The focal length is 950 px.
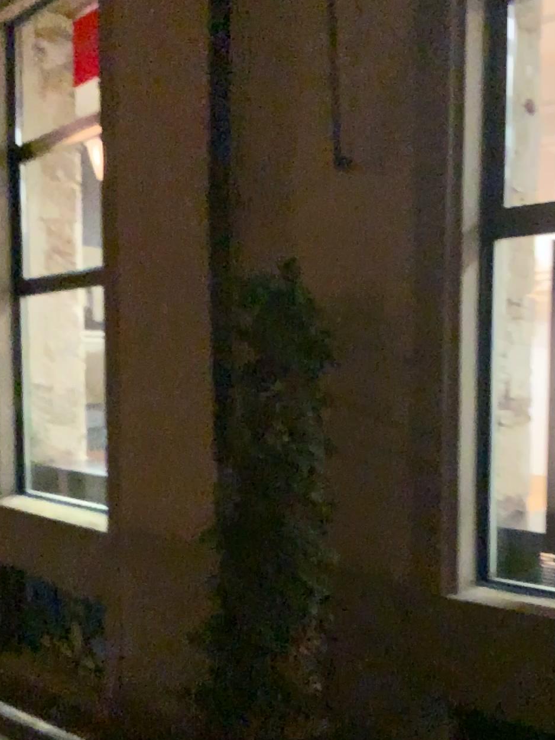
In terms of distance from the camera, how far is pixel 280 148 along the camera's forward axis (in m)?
4.03

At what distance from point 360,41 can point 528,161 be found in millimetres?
919

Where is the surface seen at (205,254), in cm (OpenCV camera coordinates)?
(-32, -51, 427)

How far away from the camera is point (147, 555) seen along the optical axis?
4.63 metres

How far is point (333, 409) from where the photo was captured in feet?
12.0

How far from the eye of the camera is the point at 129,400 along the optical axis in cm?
474

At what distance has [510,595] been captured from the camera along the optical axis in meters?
3.37

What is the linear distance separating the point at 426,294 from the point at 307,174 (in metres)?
0.78

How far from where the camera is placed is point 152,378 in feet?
15.1

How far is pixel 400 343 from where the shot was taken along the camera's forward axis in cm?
361

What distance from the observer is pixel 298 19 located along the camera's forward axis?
13.0 feet

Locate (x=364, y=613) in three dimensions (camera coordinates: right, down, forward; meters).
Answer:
(0.34, 0.95, 3.66)

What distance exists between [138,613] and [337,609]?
4.52ft

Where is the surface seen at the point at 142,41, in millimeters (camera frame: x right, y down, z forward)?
(-641, -1563, 4667)

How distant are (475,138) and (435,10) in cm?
48

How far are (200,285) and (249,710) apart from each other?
1.94 meters

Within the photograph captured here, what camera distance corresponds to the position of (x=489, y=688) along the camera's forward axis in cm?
331

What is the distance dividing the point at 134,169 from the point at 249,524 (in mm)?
2107
